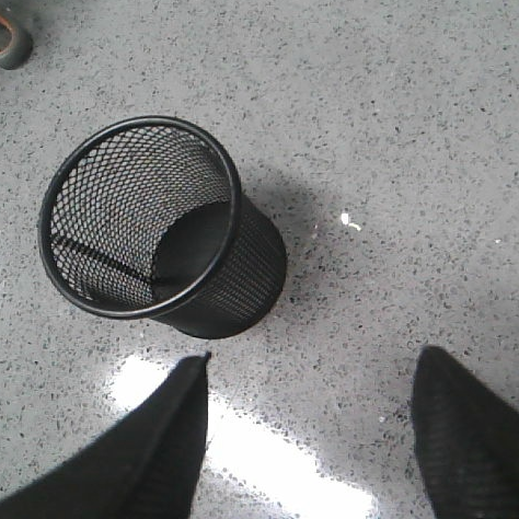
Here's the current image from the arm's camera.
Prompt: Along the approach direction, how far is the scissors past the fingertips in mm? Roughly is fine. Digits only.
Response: 308

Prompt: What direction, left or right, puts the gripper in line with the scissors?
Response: left

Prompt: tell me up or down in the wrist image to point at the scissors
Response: up

